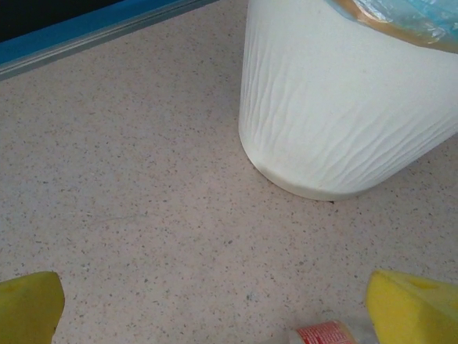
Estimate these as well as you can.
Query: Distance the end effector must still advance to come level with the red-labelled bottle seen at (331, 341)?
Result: 0.106 metres along the approach axis.
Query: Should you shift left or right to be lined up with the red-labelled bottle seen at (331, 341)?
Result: Hmm, right.
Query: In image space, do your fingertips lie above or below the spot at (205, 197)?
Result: The fingertips appear below the spot at (205, 197) in the picture.
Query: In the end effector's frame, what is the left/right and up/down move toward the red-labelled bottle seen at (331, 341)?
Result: It's 0.106 metres to the right and 0.179 metres down.
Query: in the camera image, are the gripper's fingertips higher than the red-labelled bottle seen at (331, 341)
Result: Yes.
